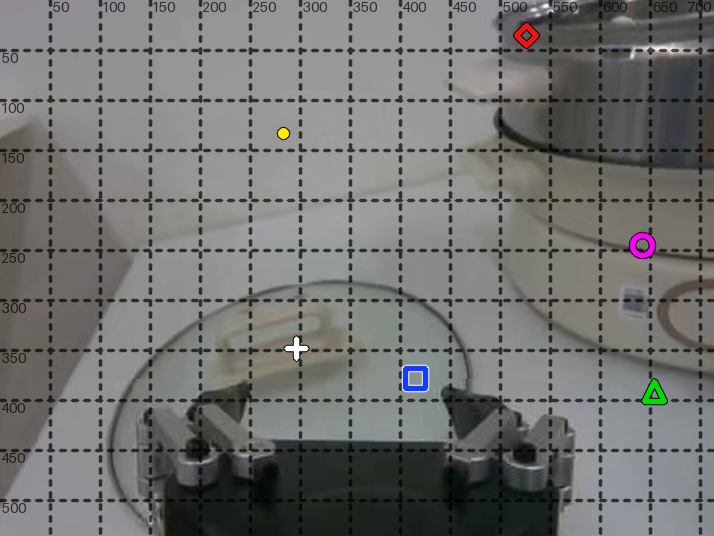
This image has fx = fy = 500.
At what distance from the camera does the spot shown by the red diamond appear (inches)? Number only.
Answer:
12.4
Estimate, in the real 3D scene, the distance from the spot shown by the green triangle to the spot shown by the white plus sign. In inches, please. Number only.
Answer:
9.6
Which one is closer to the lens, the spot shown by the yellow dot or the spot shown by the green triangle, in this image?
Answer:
spot shown by the green triangle
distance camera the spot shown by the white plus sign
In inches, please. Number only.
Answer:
14.5
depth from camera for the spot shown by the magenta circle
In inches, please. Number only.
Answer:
12.3
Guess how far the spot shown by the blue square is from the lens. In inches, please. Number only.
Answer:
14.8
